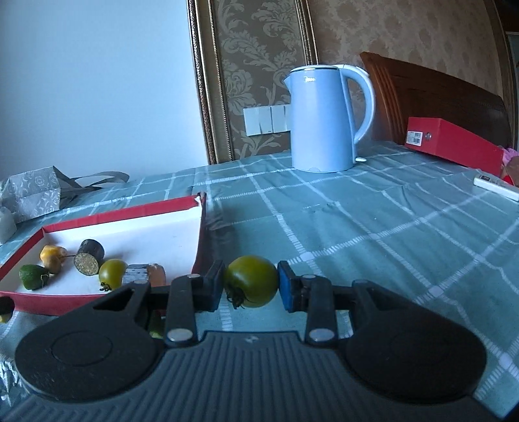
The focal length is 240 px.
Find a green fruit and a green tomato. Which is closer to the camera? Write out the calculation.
Green fruit: pixel (251, 279), depth ≈ 11.9 cm
Green tomato: pixel (112, 270), depth ≈ 20.1 cm
Compare the depths: 11.9 < 20.1
Answer: green fruit
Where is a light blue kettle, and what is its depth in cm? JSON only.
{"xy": [325, 137], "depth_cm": 47.0}
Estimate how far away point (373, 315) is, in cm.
6.2
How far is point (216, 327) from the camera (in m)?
0.170
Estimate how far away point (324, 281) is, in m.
0.089
